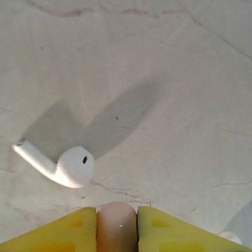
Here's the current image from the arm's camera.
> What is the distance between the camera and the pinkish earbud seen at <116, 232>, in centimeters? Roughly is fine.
8 centimeters
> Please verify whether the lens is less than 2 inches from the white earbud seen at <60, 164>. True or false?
false
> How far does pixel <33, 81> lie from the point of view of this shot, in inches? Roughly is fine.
4 inches
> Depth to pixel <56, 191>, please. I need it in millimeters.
125 millimeters
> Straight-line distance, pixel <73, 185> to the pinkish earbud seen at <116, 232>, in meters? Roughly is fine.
0.04 meters
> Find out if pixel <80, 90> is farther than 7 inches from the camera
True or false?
false
